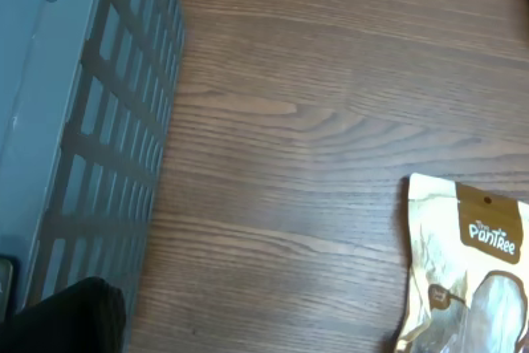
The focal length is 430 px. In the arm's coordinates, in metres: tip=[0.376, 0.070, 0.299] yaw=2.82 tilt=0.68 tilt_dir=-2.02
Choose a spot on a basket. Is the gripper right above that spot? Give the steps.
Basket: at (70, 78)
Going straight down, the gripper lands at: (288, 260)
Gap right in the image ≈ -0.086 m
Gap up in the image ≈ 0.071 m
Image right, in the arm's axes = (cos(yaw), sin(yaw)) = (cos(2.82), sin(2.82)) = (-0.949, 0.316)
Image up, in the arm's axes = (-sin(yaw), cos(yaw)) = (-0.316, -0.949)
Move = gap right * image right + gap up * image up = -0.086 * (-0.949, 0.316) + 0.071 * (-0.316, -0.949) = (0.059, -0.095) m
Target = tip + move = (0.376, 0.070) + (0.059, -0.095) = (0.435, -0.025) m
Length of the move = sqrt(0.059^2 + (-0.095)^2) = 0.112 m
Lined up (within 0.02 m)? 0.112 >= 0.02, so no
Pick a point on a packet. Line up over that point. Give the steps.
Packet: at (483, 235)
Going straight down, the gripper lands at: (288, 260)
Gap right in the image ≈ 0.166 m
Gap up in the image ≈ 0.023 m
Image right, in the arm's axes = (cos(yaw), sin(yaw)) = (cos(2.82), sin(2.82)) = (-0.949, 0.316)
Image up, in the arm's axes = (-sin(yaw), cos(yaw)) = (-0.316, -0.949)
Move = gap right * image right + gap up * image up = 0.166 * (-0.949, 0.316) + 0.023 * (-0.316, -0.949) = (-0.165, 0.031) m
Target = tip + move = (0.376, 0.070) + (-0.165, 0.031) = (0.211, 0.101) m
Length of the move = sqrt((-0.165)^2 + 0.031^2) = 0.168 m
Already lined up (within 0.02 m)? 0.168 >= 0.02, so no
